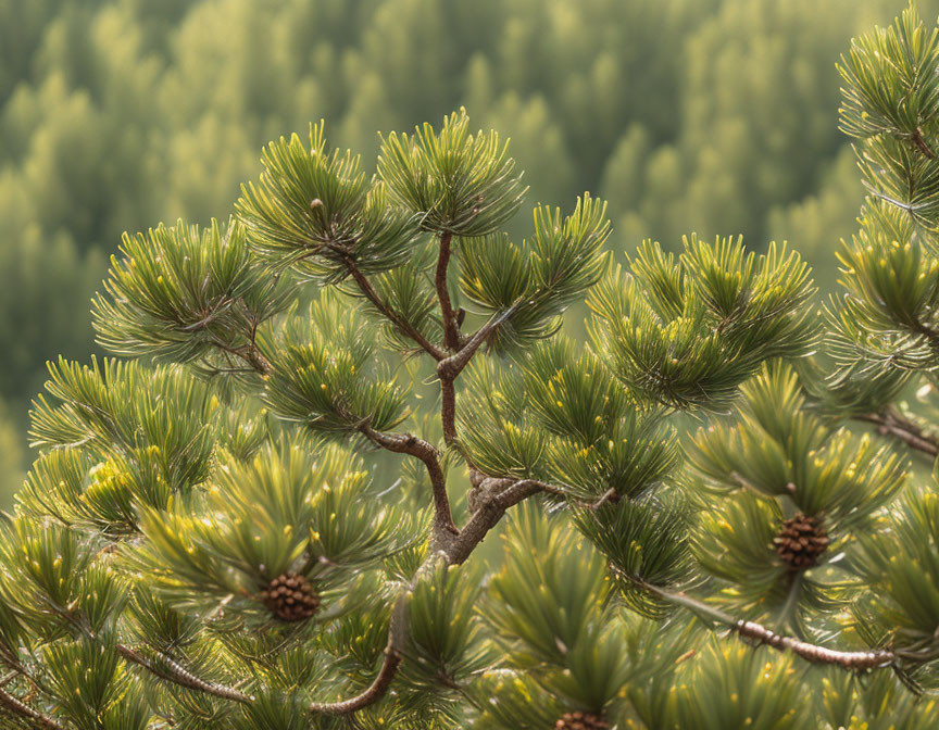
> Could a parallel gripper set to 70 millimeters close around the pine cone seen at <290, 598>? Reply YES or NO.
YES
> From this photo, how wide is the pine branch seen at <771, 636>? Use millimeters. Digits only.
11
